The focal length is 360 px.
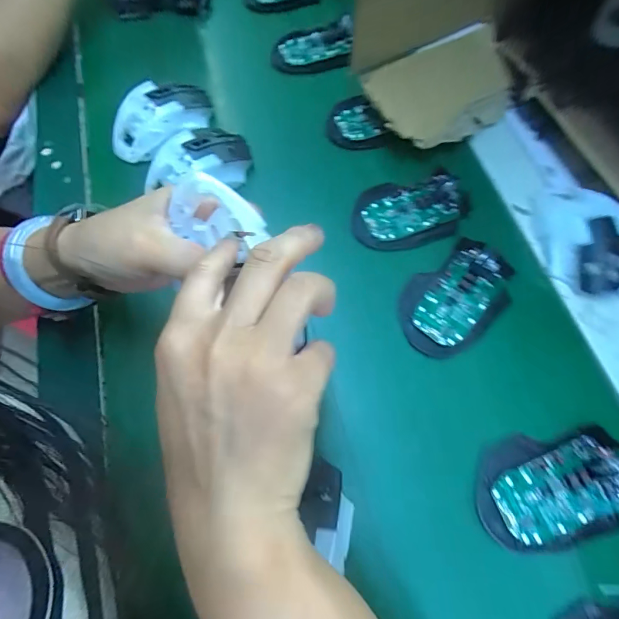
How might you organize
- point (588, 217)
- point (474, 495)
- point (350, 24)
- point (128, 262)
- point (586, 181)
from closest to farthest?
point (128, 262) → point (474, 495) → point (588, 217) → point (586, 181) → point (350, 24)

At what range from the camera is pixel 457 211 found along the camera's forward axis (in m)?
0.348

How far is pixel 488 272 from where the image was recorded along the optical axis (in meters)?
0.316

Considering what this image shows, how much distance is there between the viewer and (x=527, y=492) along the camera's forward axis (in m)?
0.259

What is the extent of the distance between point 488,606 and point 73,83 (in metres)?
0.649

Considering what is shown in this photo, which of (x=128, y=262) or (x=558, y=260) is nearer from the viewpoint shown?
(x=128, y=262)

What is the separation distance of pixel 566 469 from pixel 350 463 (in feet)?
0.516

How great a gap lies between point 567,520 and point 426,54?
44.6 centimetres

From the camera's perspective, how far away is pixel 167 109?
1.210ft

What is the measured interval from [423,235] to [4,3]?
51.4cm

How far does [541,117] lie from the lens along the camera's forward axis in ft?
1.237

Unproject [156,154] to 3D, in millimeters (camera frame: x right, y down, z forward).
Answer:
(-159, -161, 371)

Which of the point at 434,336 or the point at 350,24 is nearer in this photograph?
the point at 434,336

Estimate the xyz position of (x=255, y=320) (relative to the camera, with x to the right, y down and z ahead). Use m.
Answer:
(-0.022, 0.005, 0.147)

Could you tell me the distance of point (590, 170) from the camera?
13.92 inches

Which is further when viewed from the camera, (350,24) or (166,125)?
(350,24)

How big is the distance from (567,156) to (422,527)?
0.380 m

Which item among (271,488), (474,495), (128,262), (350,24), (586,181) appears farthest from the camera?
(350,24)

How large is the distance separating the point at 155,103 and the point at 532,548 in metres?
0.500

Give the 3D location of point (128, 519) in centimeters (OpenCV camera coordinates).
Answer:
(-14.4, 16.7, 28.5)

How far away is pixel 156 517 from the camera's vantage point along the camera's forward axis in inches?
11.59

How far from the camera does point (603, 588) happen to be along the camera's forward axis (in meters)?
0.243

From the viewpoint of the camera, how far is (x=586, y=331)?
0.317 m
